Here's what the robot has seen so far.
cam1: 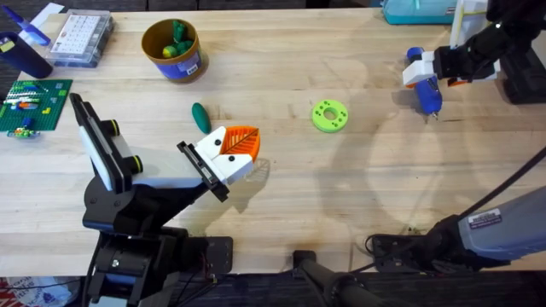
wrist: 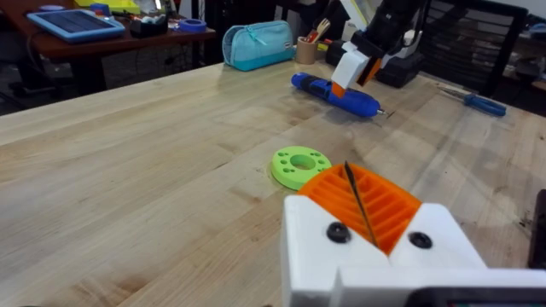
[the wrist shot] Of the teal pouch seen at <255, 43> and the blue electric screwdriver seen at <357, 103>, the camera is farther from the teal pouch.
